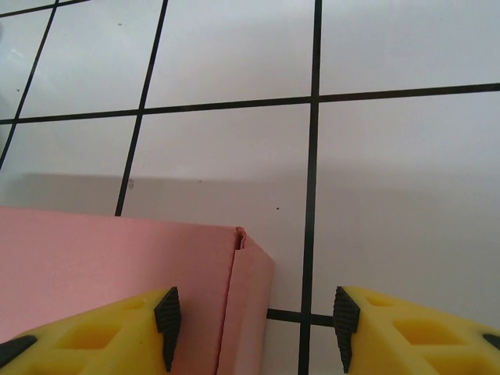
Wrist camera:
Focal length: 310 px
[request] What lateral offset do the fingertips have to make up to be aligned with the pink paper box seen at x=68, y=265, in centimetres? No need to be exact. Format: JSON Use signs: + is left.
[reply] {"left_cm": 7}
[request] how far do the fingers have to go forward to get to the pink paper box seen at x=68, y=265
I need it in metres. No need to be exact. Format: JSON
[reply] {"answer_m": 0.02}
